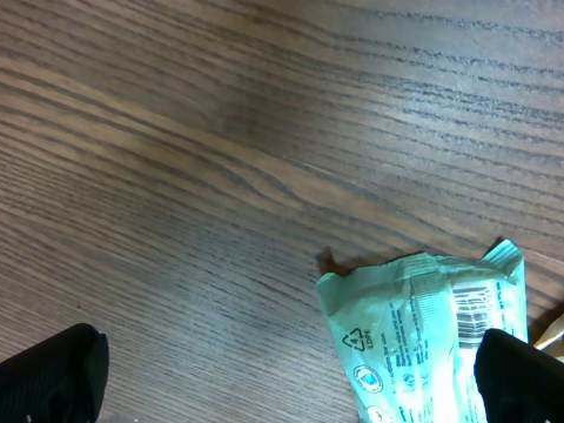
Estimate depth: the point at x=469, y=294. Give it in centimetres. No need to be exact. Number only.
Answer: 14
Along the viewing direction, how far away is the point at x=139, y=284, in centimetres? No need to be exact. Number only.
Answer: 18
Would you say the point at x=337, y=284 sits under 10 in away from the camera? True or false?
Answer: True.
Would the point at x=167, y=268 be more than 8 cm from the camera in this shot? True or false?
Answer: True.
